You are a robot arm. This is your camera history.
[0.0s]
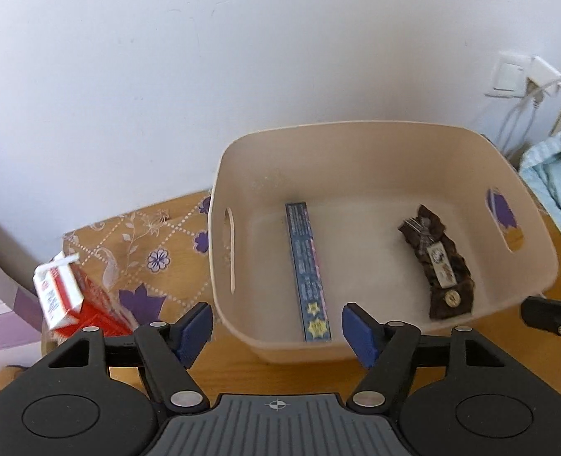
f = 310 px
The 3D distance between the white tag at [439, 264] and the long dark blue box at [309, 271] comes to 0.139 m.
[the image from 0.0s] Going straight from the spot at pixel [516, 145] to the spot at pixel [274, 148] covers 0.462 m.
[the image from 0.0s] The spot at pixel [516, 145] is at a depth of 0.424 m.
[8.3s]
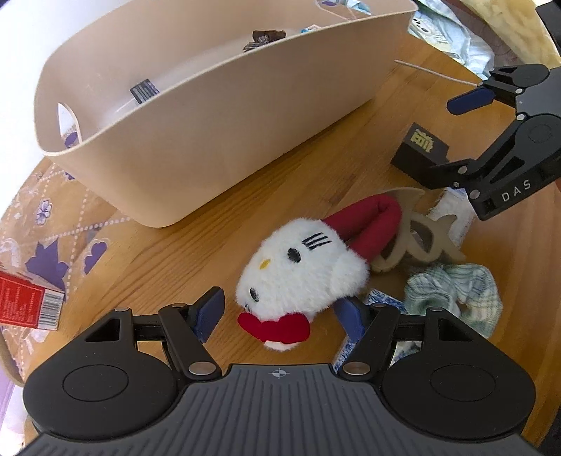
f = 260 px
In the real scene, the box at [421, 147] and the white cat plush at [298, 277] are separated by 0.144 m, point to point.
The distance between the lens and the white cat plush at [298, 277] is 0.123 m.
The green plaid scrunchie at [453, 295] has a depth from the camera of 0.138 m.
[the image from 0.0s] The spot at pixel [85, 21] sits 0.193 m from the camera.
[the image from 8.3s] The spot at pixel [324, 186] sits 0.203 m from the camera.
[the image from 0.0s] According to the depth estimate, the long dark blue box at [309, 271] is 0.308 m from the camera.
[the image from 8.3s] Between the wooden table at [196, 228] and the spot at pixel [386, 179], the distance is 0.158 m.
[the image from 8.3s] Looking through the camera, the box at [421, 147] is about 0.175 m away.
